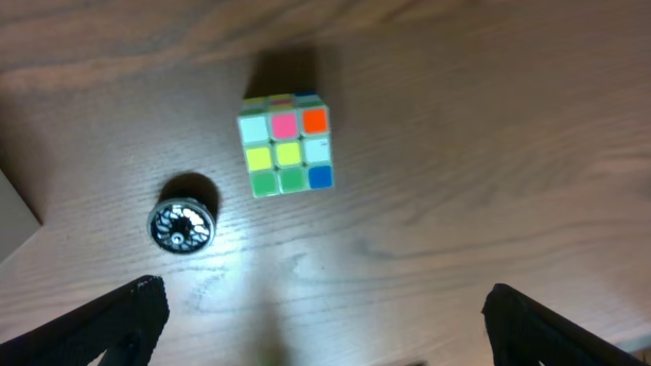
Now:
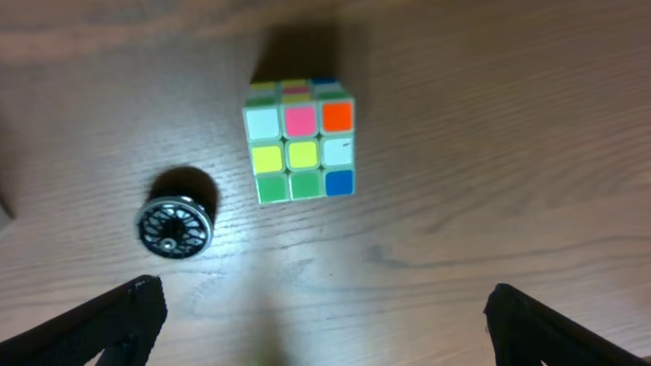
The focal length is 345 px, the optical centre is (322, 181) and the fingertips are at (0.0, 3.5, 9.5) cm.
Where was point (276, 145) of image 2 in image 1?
[266, 147]
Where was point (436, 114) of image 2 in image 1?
[403, 118]
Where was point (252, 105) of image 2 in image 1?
[245, 114]
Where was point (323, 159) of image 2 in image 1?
[306, 157]
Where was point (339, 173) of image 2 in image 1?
[320, 168]
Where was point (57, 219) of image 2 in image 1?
[80, 223]
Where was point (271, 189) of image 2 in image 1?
[263, 183]
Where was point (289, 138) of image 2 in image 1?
[277, 140]
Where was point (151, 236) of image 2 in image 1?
[162, 233]
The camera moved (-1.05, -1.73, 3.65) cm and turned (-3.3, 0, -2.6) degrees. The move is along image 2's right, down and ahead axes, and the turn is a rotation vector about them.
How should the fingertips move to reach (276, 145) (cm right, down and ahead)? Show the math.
Same point in image 1: (266, 147)
Lens distortion: small
With the camera's turn undone = (266, 147) rotated by (3.3, 0, 2.6) degrees = (268, 124)
Disparity in y = 124 - 145 = -21 px
Pixels from centre = 124 - 181 = -57 px
Depth = (focal length * move down - pixels from centre * move ahead) / disparity = (345 * (-1.73) - (-57) * 3.65) / (-21) = (-596.85 - (-208.05)) / (-21) = -388.8 / (-21) = 18.5 cm
Right of the camera = (x - centre x) * depth / focal length = (276 - 322) * 18.5 / 345 = -2.5 cm
Down from the camera = (y - centre y) * depth / focal length = (145 - 181) * 18.5 / 345 = -1.9 cm
Offset = (right, down, depth) - fingertips = (-2.5, -1.9, 18.5) - (0.0, 3.5, 9.5) = (-2.5, -5.4, 9.0) cm
Would closing now pinch that exact spot? no
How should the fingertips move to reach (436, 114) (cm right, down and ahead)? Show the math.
Same point in image 1: (403, 118)
Lens distortion: small
With the camera's turn undone = (403, 118) rotated by (3.3, 0, 2.6) degrees = (407, 101)
Disparity in x = 407 - 436 = -29 px
Pixels from centre = 407 - 322 = 85 px
Depth = (focal length * move right - pixels from centre * move ahead) / disparity = (345 * (-1.05) - 85 * 3.65) / (-29) = (-362.25 - 310.25) / (-29) = -672.5 / (-29) = 23.2 cm
Right of the camera = (x - centre x) * depth / focal length = (436 - 322) * 23.2 / 345 = 7.7 cm
Down from the camera = (y - centre y) * depth / focal length = (114 - 181) * 23.2 / 345 = -4.5 cm
Offset = (right, down, depth) - fingertips = (7.7, -4.5, 23.2) - (0.0, 3.5, 9.5) = (7.7, -8.0, 13.7) cm
Would closing now pinch that exact spot? no
